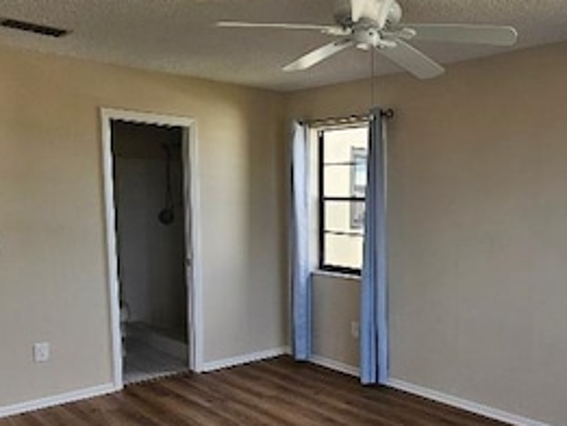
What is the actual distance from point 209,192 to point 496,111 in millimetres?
2489

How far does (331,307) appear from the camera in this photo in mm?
5159

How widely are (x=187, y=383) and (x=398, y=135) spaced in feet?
8.42

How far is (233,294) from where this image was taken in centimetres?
534

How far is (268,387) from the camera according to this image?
15.2 ft

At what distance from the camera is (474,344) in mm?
3859

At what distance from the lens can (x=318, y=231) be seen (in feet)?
17.9

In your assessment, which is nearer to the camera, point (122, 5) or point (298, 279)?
point (122, 5)

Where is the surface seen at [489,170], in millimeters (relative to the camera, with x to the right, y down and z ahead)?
(1379, -278, 3758)

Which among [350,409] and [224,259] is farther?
[224,259]

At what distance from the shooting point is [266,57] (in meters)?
4.17

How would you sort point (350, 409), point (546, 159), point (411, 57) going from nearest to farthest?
point (411, 57)
point (546, 159)
point (350, 409)

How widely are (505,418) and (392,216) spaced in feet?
5.60

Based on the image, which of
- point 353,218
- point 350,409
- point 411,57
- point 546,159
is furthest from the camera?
point 353,218

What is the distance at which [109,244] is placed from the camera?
4.70 metres

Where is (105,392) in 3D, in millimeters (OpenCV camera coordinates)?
(-1275, 1370, 4676)

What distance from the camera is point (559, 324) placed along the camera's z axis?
3.33m

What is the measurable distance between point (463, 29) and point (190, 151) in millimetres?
3108

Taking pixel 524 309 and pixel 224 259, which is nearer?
pixel 524 309

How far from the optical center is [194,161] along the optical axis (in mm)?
5082

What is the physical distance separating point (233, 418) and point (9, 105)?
8.16 ft

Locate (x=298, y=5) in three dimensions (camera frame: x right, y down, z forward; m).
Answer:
(0.11, -0.98, 3.00)

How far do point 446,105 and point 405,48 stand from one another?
154cm
